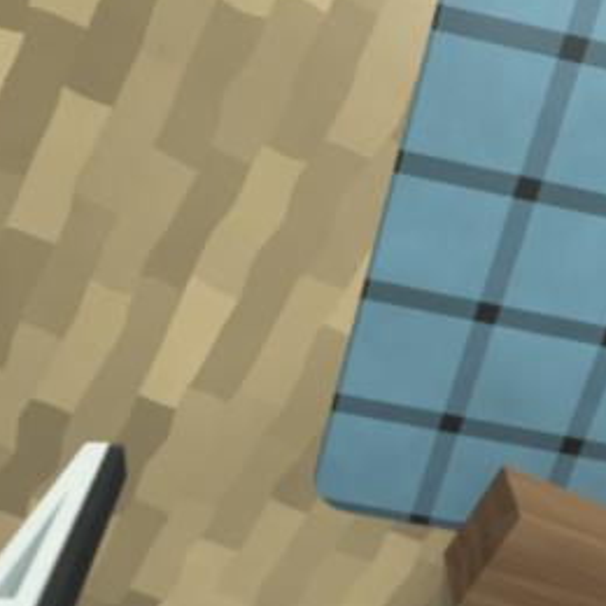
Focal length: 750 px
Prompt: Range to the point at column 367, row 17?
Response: 8.0 inches.

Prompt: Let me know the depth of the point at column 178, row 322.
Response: 9.9 inches.

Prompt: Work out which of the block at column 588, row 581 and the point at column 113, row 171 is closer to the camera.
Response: The point at column 113, row 171.

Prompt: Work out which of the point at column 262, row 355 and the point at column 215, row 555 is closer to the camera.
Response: The point at column 262, row 355.

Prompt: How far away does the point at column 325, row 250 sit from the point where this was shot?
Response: 9.3 inches.

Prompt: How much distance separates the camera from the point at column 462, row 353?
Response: 9.9 inches.

